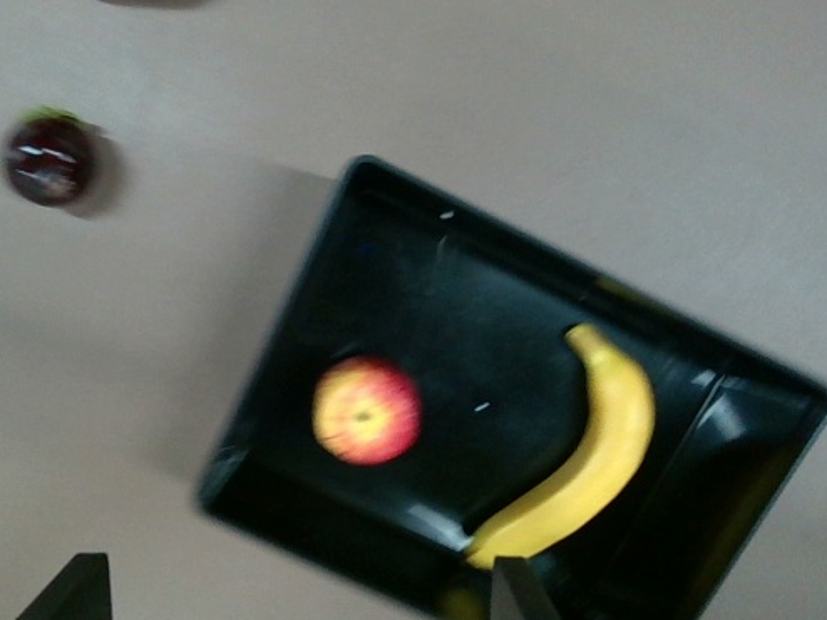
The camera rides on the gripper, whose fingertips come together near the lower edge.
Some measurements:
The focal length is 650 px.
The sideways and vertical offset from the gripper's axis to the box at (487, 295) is 4.6 inches right and 2.8 inches up.
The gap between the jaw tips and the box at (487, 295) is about 13.6 inches.
